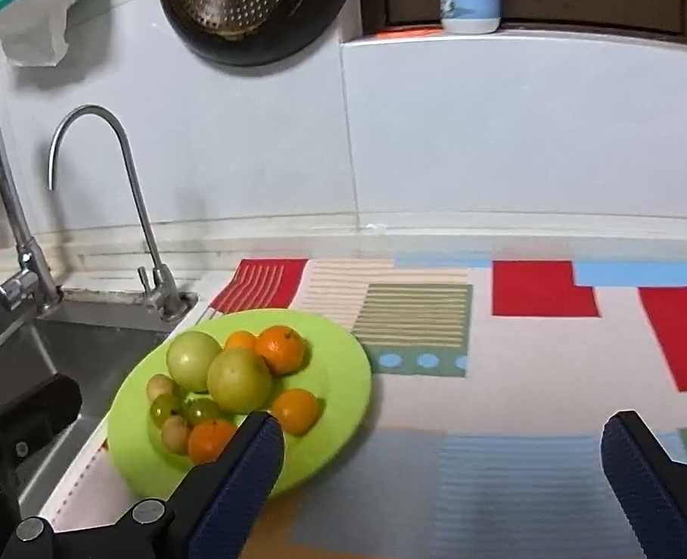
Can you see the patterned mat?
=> yes
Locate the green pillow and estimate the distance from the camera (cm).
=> no green pillow in view
